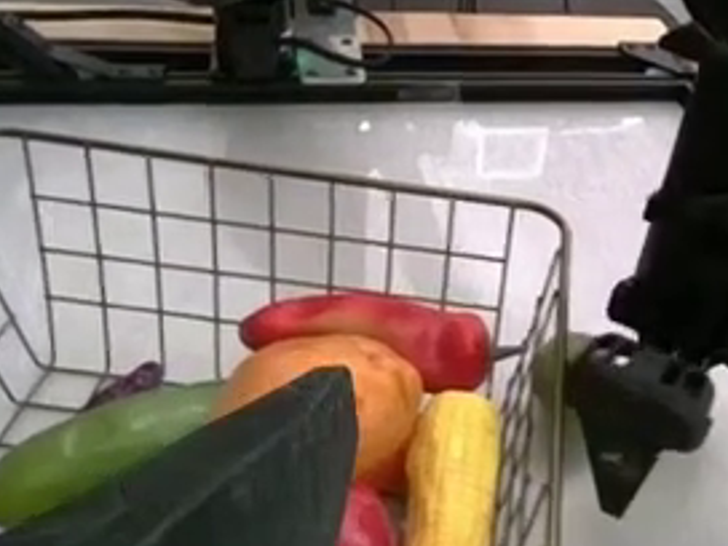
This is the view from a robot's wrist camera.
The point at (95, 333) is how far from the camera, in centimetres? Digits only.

51.2

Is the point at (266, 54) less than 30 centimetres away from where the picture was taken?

nope

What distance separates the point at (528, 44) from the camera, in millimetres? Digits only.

782

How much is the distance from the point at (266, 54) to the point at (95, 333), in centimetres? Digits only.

28.0

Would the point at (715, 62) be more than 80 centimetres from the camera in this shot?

nope

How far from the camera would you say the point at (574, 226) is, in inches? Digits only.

23.3

